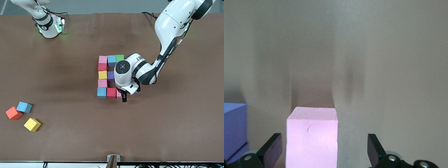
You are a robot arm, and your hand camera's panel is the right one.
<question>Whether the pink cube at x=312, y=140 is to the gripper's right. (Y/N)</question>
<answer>N</answer>
